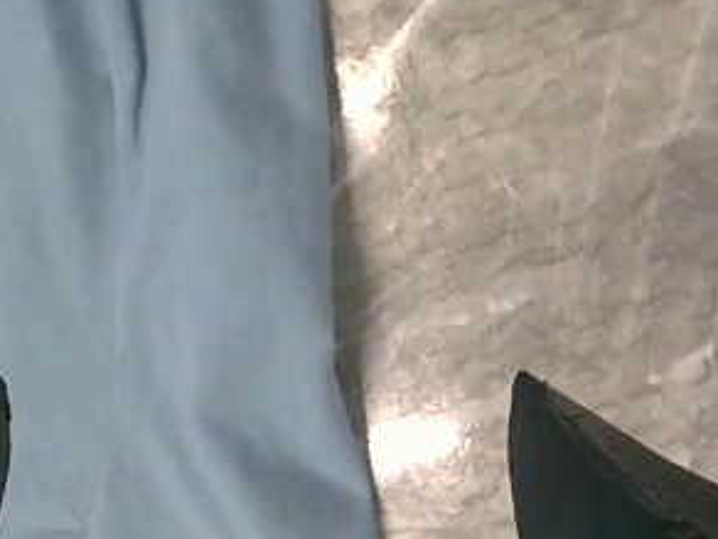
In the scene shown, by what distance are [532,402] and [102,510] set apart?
7.43 inches

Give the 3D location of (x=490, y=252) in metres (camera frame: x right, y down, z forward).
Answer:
(0.034, -0.004, 0.253)

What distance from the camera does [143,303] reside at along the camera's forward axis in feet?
0.920

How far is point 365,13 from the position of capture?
0.814 feet

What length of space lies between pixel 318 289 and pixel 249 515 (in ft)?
0.224

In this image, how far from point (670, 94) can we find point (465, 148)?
50 millimetres

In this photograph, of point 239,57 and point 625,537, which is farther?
point 239,57

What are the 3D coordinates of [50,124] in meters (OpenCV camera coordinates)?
(-0.090, -0.042, 0.276)

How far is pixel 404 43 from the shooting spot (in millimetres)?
247

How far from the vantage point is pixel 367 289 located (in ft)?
0.863

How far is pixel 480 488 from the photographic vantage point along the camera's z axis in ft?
0.876

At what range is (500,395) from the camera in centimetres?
26.0

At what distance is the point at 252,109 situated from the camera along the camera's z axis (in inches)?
10.22

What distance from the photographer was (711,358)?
0.245 meters

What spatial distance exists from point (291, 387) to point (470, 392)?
0.050 meters

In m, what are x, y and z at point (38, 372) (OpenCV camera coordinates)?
(-0.099, 0.032, 0.291)

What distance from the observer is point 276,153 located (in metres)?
0.260

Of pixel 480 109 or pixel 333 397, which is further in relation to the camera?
pixel 333 397

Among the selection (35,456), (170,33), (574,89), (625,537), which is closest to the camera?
(625,537)

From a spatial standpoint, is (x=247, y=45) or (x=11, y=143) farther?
(x=11, y=143)

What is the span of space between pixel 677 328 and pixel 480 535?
0.256 ft

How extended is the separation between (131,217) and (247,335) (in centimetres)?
4.8

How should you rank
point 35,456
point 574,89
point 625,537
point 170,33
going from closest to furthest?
point 625,537, point 574,89, point 170,33, point 35,456
